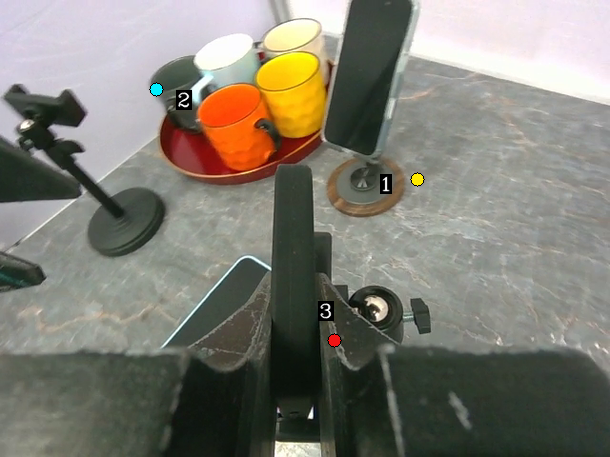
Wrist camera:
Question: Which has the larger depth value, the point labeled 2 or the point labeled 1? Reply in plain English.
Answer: The point labeled 2, I'd say.

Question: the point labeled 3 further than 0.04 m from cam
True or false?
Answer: True

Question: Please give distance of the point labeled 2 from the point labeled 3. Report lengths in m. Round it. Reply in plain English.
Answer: About 0.57 m apart.

